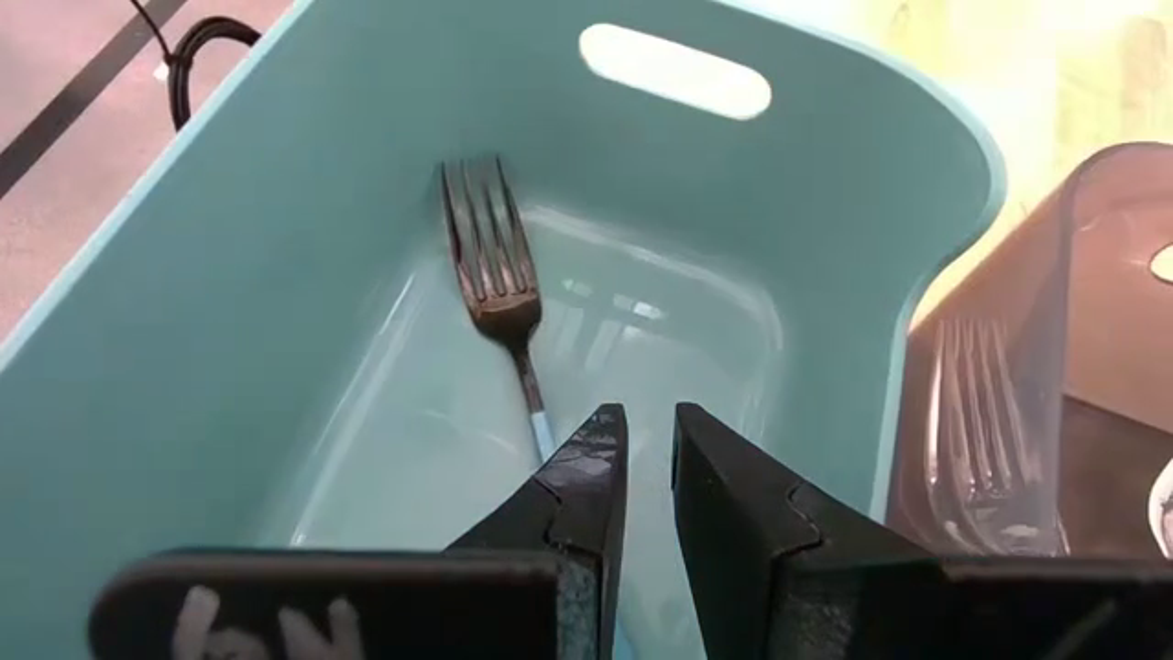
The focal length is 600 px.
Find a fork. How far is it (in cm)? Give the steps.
Location: (495, 263)
Opposite edges: (471, 318), (540, 300)
Apparent span = sqrt((540 - 471)^2 + (318 - 300)^2) = 71 px
True span: about 1.9 cm
Depth = focal length * true span / apparent span = 600 * 1.9 / 71 = 16.1 cm
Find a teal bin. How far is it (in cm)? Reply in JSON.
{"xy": [263, 395], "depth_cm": 12.7}
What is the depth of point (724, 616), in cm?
8.0
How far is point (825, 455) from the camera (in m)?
0.130
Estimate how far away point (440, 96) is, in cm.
15.6
